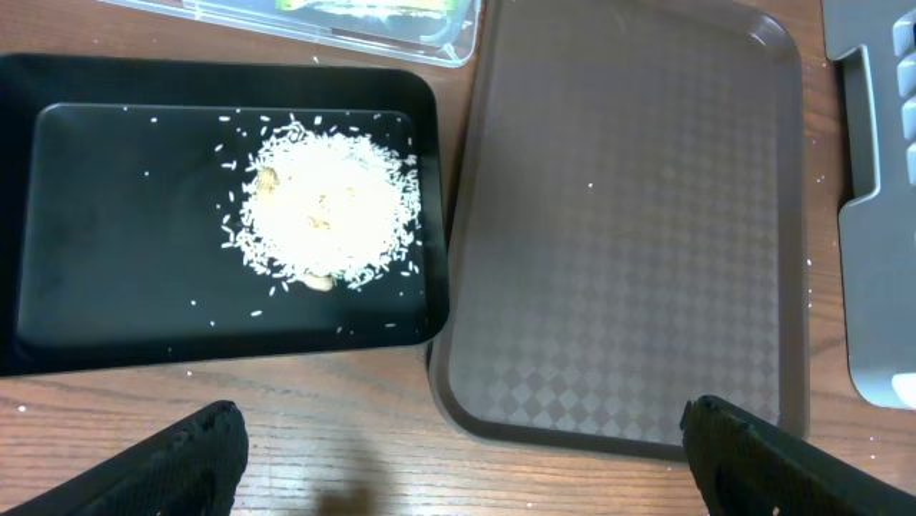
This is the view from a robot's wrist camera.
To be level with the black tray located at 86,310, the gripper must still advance 17.1 cm.
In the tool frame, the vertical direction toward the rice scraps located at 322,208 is down.
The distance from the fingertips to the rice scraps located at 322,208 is 25.2 cm.
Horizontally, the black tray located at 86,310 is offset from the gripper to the left.
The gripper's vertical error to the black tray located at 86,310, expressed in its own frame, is 8.2 cm down.
